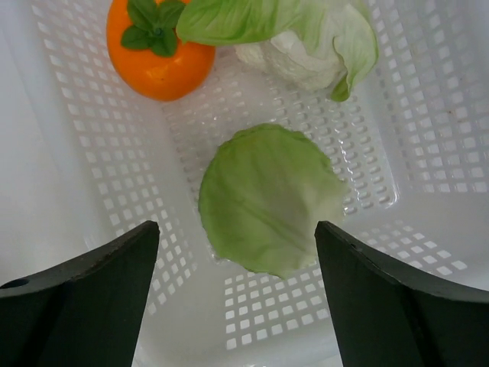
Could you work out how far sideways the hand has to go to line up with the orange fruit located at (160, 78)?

5.5 cm left.

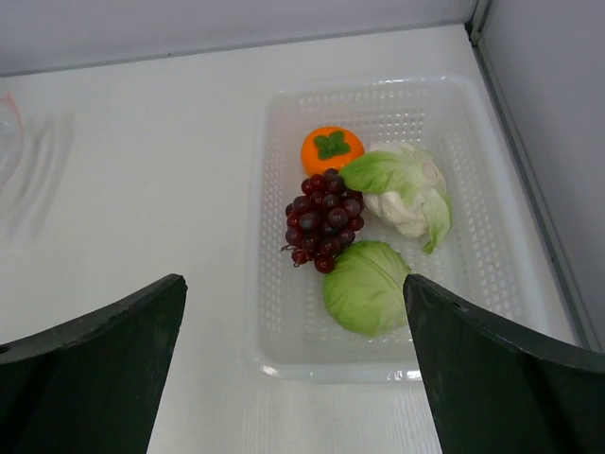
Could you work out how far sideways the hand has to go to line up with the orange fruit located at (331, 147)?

4.1 cm right.

